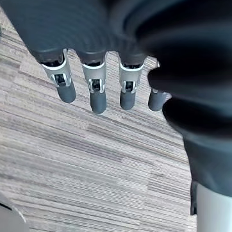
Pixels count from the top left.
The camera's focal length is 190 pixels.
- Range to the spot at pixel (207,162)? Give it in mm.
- about 67 mm
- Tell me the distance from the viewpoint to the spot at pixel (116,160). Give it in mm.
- about 587 mm
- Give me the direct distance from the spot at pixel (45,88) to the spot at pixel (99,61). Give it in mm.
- about 459 mm
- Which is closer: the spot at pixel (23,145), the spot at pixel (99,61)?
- the spot at pixel (99,61)
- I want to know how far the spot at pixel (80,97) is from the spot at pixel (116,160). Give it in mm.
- about 222 mm
